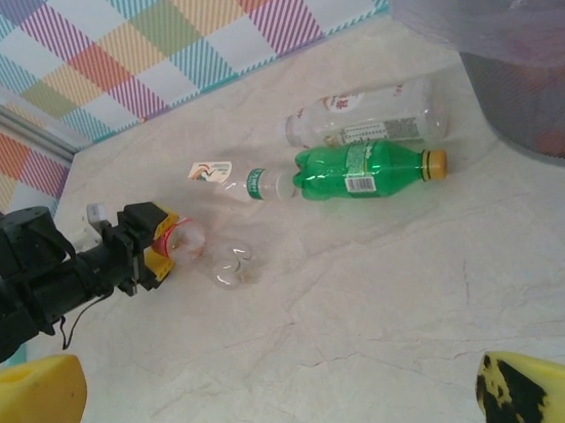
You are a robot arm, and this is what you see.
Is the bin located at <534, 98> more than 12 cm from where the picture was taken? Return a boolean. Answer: True
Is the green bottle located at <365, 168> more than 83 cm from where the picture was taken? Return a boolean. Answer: False
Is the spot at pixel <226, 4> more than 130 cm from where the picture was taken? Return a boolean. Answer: False
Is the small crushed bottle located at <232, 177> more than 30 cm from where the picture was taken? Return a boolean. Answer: True
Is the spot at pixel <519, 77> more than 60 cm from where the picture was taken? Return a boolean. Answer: False
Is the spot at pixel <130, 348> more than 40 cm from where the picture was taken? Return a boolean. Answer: True
